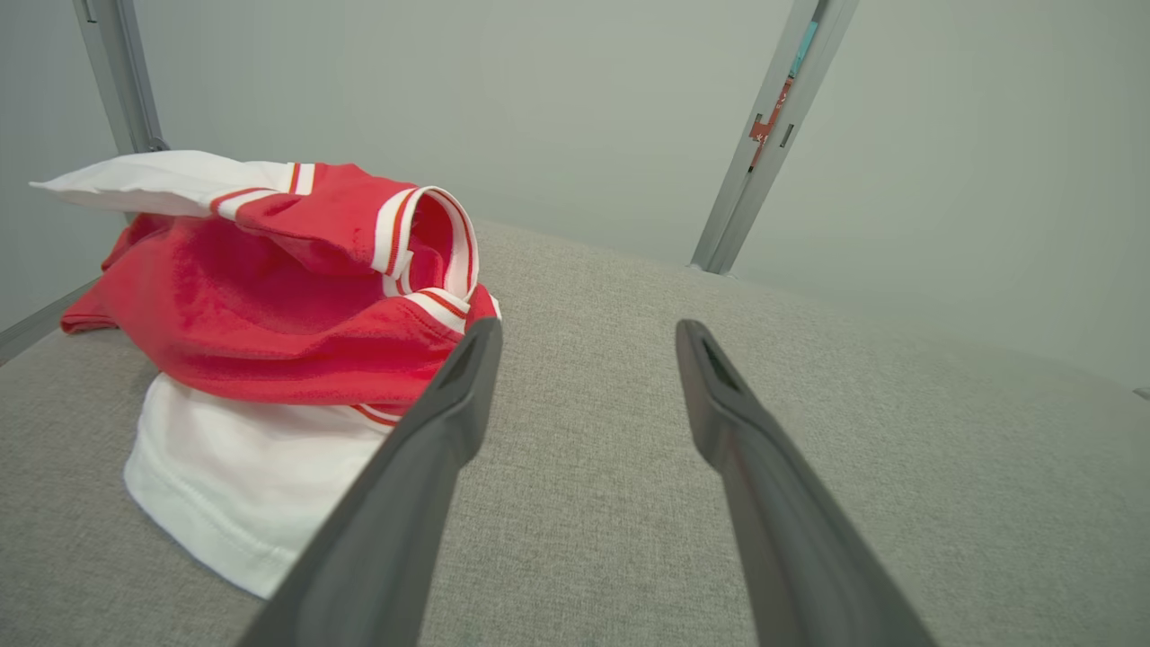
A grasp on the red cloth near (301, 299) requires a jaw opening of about 9.3 centimeters.
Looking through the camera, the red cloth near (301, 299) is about 21.8 centimeters away.
